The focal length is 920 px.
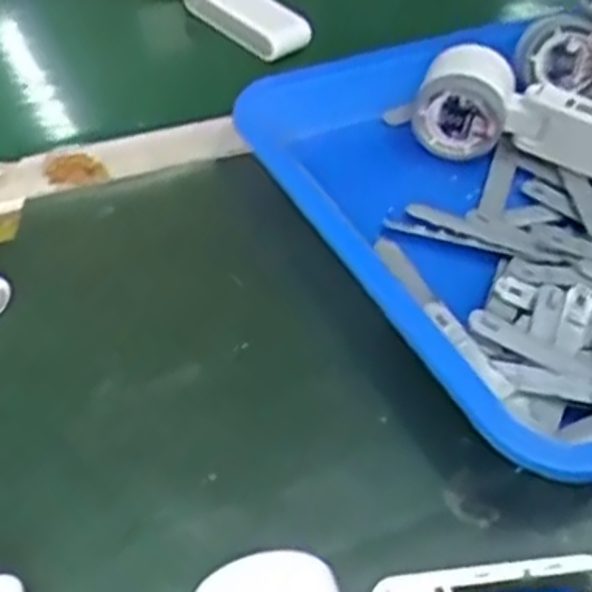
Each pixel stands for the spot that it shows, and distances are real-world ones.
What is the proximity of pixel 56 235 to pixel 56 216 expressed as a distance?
0.040ft

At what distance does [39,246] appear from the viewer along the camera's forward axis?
0.523 meters

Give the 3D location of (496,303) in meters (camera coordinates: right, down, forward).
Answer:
(0.108, 0.004, 0.511)

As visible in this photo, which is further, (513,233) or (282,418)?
(513,233)

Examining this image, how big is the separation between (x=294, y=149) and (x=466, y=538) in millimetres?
264

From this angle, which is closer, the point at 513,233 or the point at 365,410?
the point at 365,410

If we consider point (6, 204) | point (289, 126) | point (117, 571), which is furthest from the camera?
point (289, 126)

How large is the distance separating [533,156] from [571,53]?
0.297ft

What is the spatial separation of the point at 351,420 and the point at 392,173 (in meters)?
0.195

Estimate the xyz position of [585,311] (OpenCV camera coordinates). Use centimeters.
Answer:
(15.4, 0.8, 50.6)

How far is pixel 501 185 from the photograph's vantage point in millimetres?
611

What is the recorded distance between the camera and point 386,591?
351 millimetres

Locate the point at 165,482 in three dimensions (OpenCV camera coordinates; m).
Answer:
(-0.062, 0.088, 0.429)

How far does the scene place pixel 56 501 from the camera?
41.3cm

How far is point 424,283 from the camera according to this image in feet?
1.748

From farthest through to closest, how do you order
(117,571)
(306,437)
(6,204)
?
(6,204) → (306,437) → (117,571)

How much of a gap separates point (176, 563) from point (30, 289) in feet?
0.611

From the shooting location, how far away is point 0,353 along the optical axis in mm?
467

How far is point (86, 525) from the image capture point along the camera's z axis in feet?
1.336

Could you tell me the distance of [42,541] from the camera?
1.297 feet

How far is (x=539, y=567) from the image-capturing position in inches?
14.53

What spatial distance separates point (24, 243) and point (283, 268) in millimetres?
150

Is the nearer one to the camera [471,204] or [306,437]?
[306,437]
